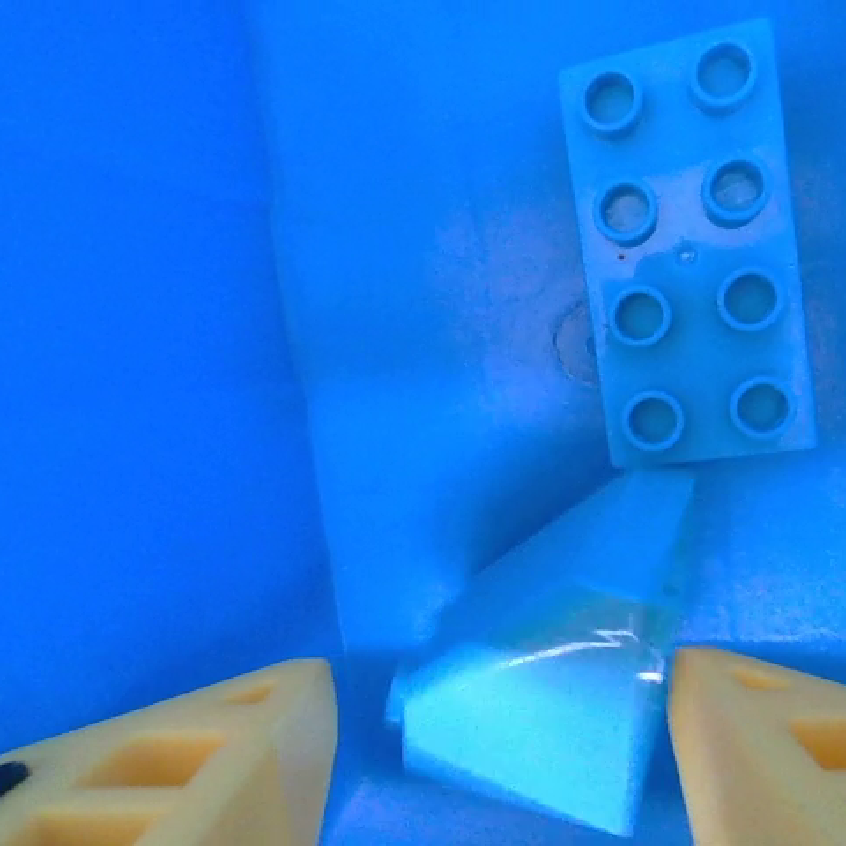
<question>What's the overall length of the blue lego at (674, 124)? (in inches) Tell me briefly.</question>
<answer>I'd say 2.5 inches.</answer>
<question>open gripper how much for the blue lego at (674, 124)? (in inches) Tell me briefly.</question>
<answer>I'd put it at 1.2 inches.</answer>
